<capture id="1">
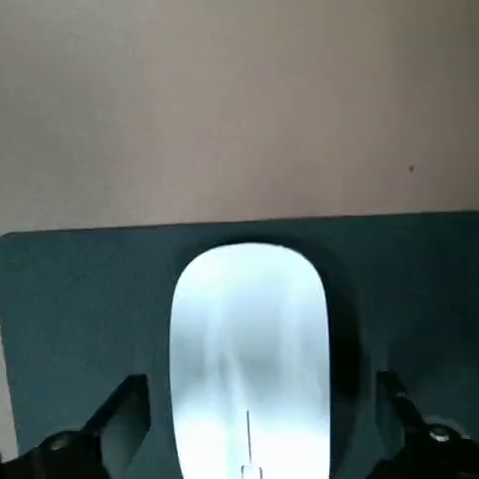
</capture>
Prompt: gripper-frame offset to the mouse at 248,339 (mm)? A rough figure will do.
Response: 5 millimetres left, 21 millimetres up, 13 millimetres back

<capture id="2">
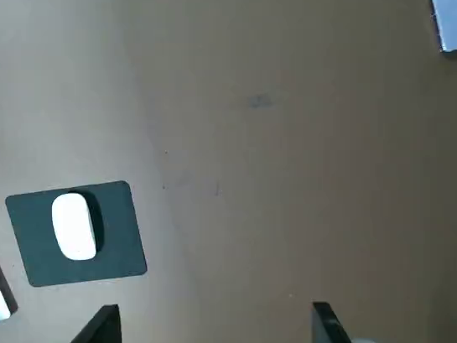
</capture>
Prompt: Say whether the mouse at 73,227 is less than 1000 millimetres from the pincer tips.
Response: Yep

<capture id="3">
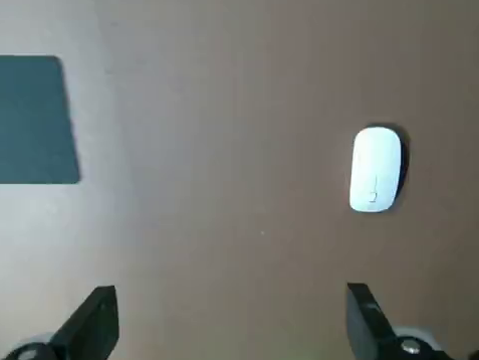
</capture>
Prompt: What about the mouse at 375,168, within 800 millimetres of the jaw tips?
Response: Yep

